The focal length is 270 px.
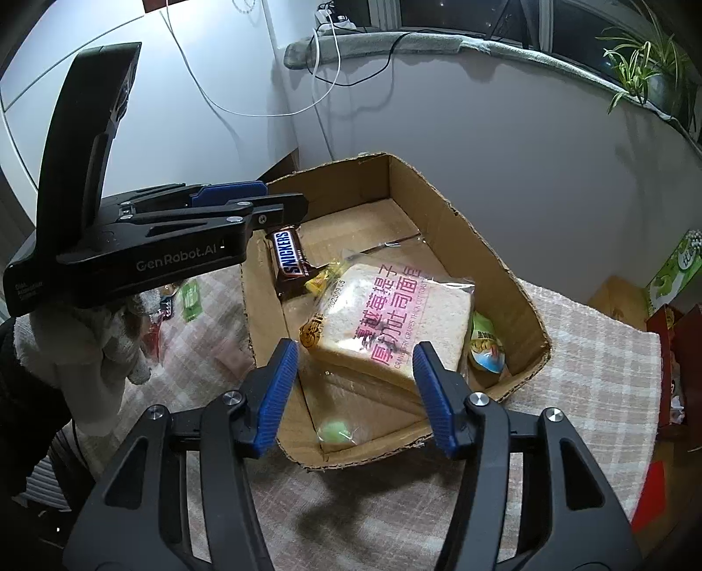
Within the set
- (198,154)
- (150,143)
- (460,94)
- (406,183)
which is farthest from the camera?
(198,154)

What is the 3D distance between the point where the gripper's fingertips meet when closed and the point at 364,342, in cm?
4.3

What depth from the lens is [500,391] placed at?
0.437 feet

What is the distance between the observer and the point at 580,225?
44.9 centimetres

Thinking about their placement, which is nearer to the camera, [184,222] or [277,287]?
[184,222]

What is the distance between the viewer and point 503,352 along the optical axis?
17.3 cm

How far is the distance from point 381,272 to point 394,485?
0.15 meters

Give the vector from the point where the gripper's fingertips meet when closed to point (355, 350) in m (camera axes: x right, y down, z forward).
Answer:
(0.001, 0.010, 0.041)

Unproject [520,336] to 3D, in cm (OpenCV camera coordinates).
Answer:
(11.6, 4.0, 15.8)

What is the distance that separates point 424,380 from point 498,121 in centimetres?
53.5

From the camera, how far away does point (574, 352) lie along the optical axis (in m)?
0.17

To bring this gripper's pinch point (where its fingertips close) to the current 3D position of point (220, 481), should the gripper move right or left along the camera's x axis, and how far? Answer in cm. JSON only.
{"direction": "left", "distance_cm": 3.2}

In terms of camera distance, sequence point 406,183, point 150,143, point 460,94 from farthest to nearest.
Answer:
point 460,94, point 150,143, point 406,183

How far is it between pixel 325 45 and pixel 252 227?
1.900 ft

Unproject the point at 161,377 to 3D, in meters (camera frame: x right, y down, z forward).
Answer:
(-0.190, 0.100, 0.207)

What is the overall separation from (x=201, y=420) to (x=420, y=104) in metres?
0.61

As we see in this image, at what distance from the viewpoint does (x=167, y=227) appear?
0.09 metres

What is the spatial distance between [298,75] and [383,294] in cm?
64.8

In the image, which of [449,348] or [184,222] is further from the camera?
[449,348]

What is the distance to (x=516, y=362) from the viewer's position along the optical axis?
0.540ft

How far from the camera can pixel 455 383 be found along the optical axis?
8.5 centimetres

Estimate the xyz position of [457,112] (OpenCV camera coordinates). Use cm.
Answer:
(21.4, -33.5, 44.5)

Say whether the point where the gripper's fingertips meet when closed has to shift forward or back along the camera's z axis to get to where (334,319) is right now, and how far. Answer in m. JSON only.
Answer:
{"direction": "forward", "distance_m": 0.051}

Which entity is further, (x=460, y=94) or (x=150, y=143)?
(x=460, y=94)

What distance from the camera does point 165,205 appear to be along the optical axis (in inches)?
5.50

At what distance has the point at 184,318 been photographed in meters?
0.25

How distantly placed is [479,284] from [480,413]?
145 mm
